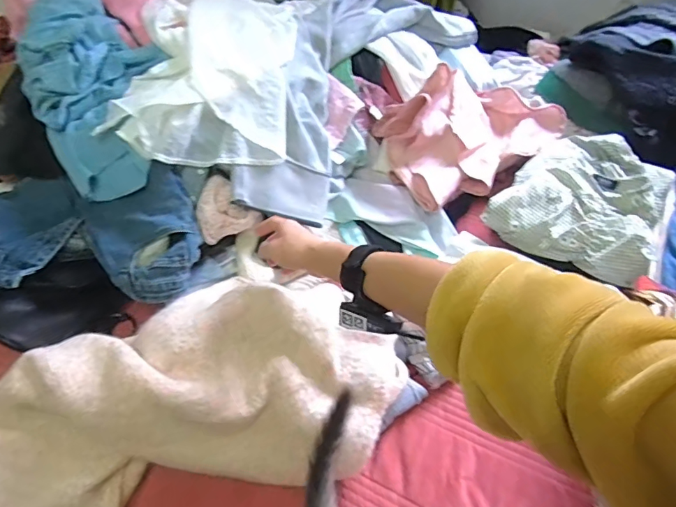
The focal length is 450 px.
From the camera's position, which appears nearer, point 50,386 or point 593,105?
point 50,386

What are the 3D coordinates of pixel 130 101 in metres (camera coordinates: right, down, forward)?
(-0.298, -0.221, 0.680)

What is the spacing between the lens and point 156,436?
564 mm

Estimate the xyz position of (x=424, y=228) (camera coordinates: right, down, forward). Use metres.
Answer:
(0.163, -0.046, 0.820)

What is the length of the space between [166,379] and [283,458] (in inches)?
6.97

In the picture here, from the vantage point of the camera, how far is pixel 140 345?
61.8 centimetres

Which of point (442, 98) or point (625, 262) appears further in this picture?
point (442, 98)

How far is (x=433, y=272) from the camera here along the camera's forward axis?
42.5 cm

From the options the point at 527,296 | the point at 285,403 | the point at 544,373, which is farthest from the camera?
the point at 285,403

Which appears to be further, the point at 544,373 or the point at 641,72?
the point at 641,72

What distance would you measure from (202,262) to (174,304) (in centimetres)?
10.1

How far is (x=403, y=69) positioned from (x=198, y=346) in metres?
0.632

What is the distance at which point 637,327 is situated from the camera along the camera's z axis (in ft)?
0.829

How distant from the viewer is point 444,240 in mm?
805

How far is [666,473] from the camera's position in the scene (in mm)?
232

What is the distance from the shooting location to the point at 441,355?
1.169 ft

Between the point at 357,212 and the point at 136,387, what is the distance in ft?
1.476

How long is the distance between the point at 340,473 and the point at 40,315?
1.556 ft

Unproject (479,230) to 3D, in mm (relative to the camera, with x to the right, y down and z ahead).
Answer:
(267, -43, 828)

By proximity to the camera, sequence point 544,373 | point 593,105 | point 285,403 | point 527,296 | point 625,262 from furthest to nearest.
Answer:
point 593,105
point 625,262
point 285,403
point 527,296
point 544,373

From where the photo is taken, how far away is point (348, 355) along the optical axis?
0.596 meters

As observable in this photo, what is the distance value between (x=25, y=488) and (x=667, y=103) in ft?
3.770

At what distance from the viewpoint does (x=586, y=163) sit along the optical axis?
78.9 centimetres
